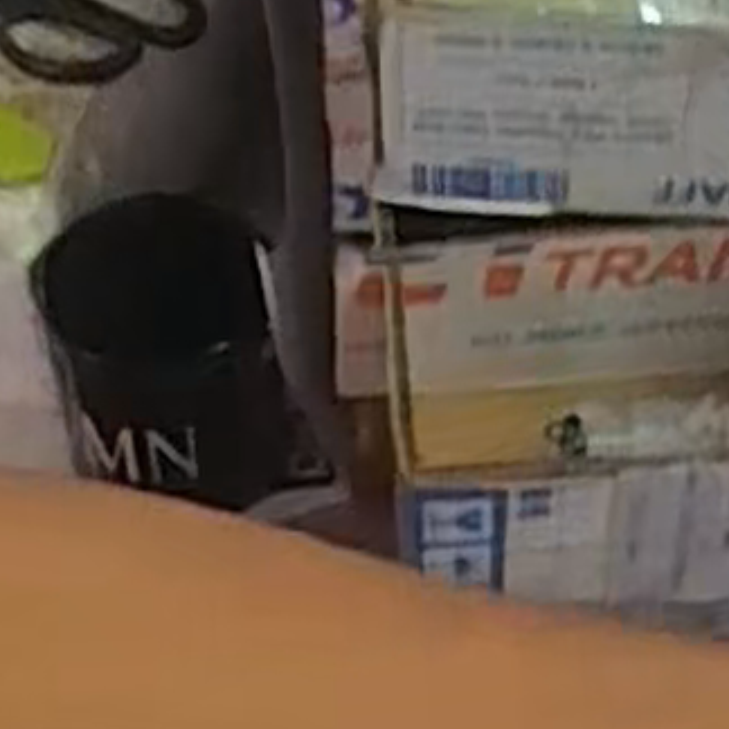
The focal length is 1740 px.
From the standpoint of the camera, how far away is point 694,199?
533 millimetres

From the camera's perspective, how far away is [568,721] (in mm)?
339

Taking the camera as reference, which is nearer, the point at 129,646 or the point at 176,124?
the point at 129,646

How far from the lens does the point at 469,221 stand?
1.792ft

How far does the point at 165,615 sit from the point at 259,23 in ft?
1.301

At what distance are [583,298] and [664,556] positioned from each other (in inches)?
3.76

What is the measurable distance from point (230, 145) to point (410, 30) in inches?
7.42

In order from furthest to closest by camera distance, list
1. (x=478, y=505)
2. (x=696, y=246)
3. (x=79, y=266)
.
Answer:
(x=79, y=266) → (x=696, y=246) → (x=478, y=505)

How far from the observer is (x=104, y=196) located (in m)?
0.651

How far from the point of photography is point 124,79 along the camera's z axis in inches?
25.97

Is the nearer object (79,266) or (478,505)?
(478,505)

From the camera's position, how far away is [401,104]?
52.2cm

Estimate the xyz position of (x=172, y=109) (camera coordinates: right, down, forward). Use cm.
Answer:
(-7.3, -9.7, 66.8)

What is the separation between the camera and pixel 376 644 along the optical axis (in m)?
0.327

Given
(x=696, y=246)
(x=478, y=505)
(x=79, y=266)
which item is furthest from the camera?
(x=79, y=266)

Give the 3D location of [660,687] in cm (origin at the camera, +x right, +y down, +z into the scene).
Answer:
(5.8, 6.3, 34.2)

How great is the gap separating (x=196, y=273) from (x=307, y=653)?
0.314 meters

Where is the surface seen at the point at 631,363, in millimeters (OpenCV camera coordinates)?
(92, 0, 596)

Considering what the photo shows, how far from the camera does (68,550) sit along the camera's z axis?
306 mm

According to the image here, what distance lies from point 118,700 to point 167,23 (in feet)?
1.322

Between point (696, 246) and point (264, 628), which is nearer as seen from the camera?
point (264, 628)

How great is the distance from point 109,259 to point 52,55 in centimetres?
9.4

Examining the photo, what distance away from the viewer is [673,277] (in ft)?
1.845
